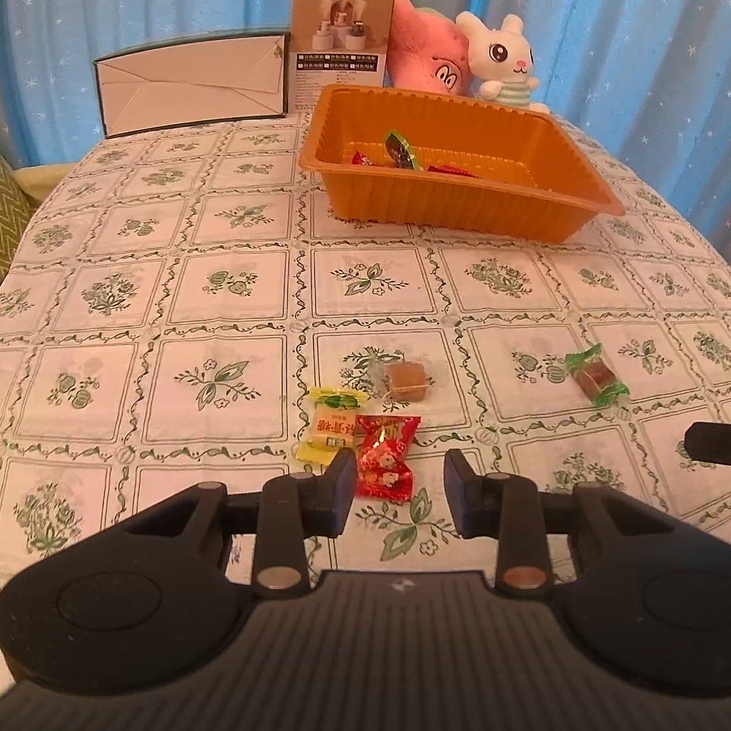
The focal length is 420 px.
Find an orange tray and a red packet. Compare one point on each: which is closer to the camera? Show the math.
Orange tray: at (530, 199), depth ≈ 31.2 cm
Red packet: at (383, 473), depth ≈ 19.8 cm
Comparison: 19.8 < 31.2
Closer to the camera: red packet
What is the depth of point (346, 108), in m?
0.407
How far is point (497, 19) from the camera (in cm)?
57.8
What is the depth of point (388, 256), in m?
0.322
